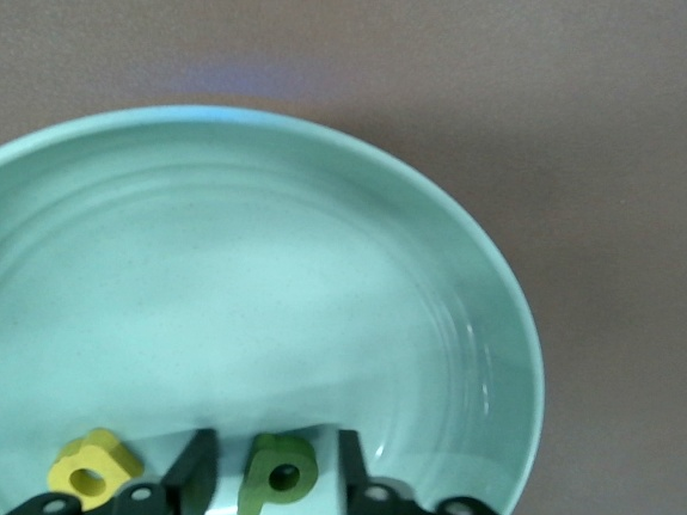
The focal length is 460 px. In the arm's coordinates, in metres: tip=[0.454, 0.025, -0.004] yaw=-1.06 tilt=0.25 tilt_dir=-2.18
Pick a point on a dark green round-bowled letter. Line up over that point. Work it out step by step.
Dark green round-bowled letter: pixel (281, 478)
Going straight down, the gripper lands at: (277, 456)
Gap right in the picture ≈ 0.001 m
Gap up in the picture ≈ -0.005 m
Picture right, in the arm's axes = (cos(yaw), sin(yaw)) = (cos(-1.06), sin(-1.06)) = (0.489, -0.872)
Picture up, in the arm's axes = (-sin(yaw), cos(yaw)) = (0.872, 0.489)
Move = gap right × picture right + gap up × picture up = 0.001 × (0.489, -0.872) + (-0.005) × (0.872, 0.489) = (-0.004, -0.003) m
New position = tip + move = (0.454, 0.025) + (-0.004, -0.003) = (0.450, 0.022) m
Length of the move = √((-0.004)² + (-0.003)²) = 0.005 m
Lined up before moving (within 0.02 m)? 0.005 < 0.02, so yes
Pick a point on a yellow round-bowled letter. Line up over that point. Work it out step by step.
Yellow round-bowled letter: pixel (96, 466)
Going straight down, the gripper lands at: (277, 456)
Gap right in the picture ≈ -0.059 m
Gap up in the picture ≈ 0.008 m, after correcting for the viewing angle (in raw pixels, the point is below the landing spot)
Picture right, in the arm's axes = (cos(yaw), sin(yaw)) = (cos(-1.06), sin(-1.06)) = (0.489, -0.872)
Picture up, in the arm's axes = (-sin(yaw), cos(yaw)) = (0.872, 0.489)
Move = gap right × picture right + gap up × picture up = -0.059 × (0.489, -0.872) + 0.008 × (0.872, 0.489) = (-0.022, 0.055) m
New position = tip + move = (0.454, 0.025) + (-0.022, 0.055) = (0.432, 0.080) m
Length of the move = √((-0.022)² + 0.055²) = 0.059 m
Lined up before moving (within 0.02 m)? 0.059 ≥ 0.02, so no
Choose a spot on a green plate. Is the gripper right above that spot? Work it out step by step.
Green plate: pixel (221, 263)
Going straight down, the gripper lands at: (277, 456)
Gap right in the picture ≈ -0.014 m
Gap up in the picture ≈ 0.074 m
Picture right, in the arm's axes = (cos(yaw), sin(yaw)) = (cos(-1.06), sin(-1.06)) = (0.489, -0.872)
Picture up, in the arm's axes = (-sin(yaw), cos(yaw)) = (0.872, 0.489)
Move = gap right × picture right + gap up × picture up = -0.014 × (0.489, -0.872) + 0.074 × (0.872, 0.489) = (0.058, 0.048) m
New position = tip + move = (0.454, 0.025) + (0.058, 0.048) = (0.512, 0.073) m
Length of the move = √(0.058² + 0.048²) = 0.075 m
Lined up (within 0.02 m)? 0.075 ≥ 0.02, so no
